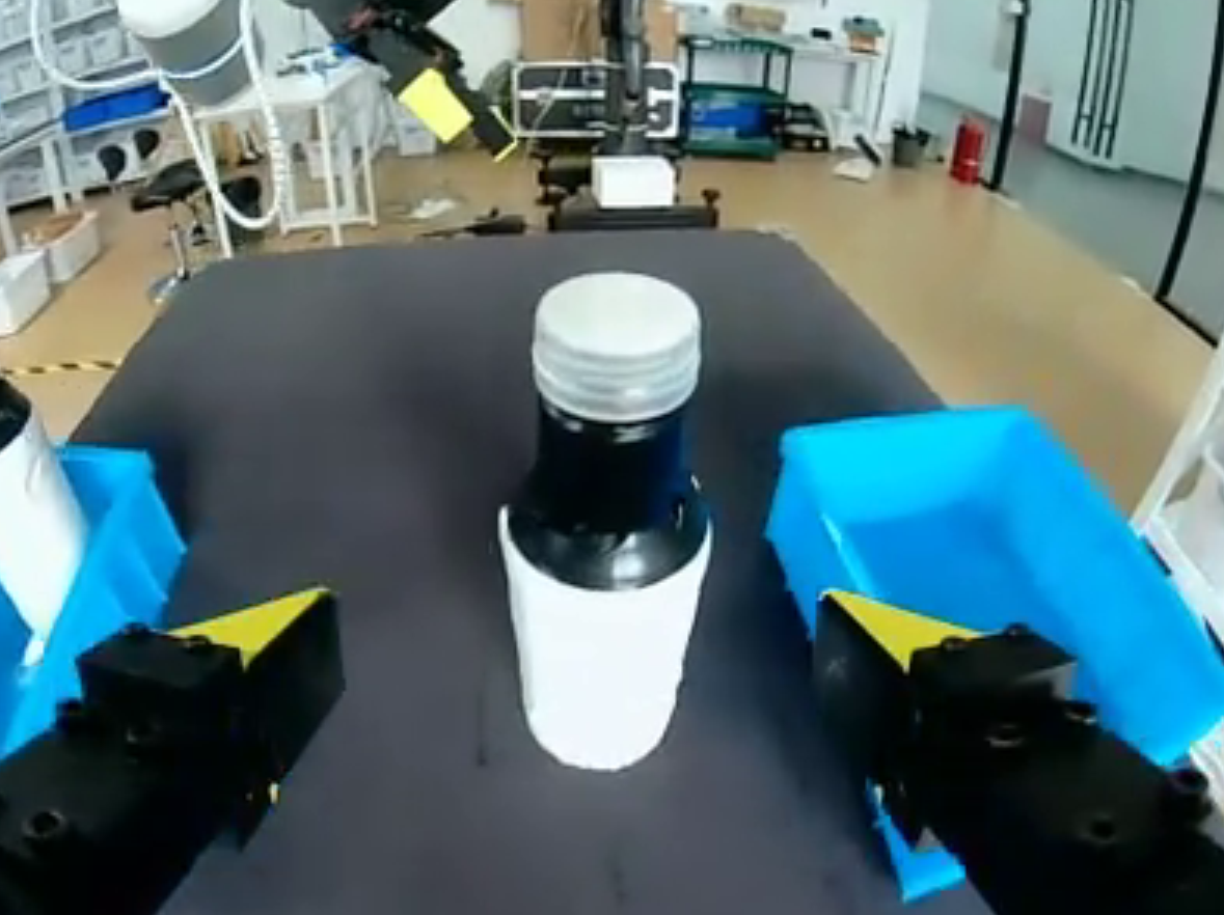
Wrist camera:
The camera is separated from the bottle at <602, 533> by 6.7 inches.
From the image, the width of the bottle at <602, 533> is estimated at 2.4 inches.
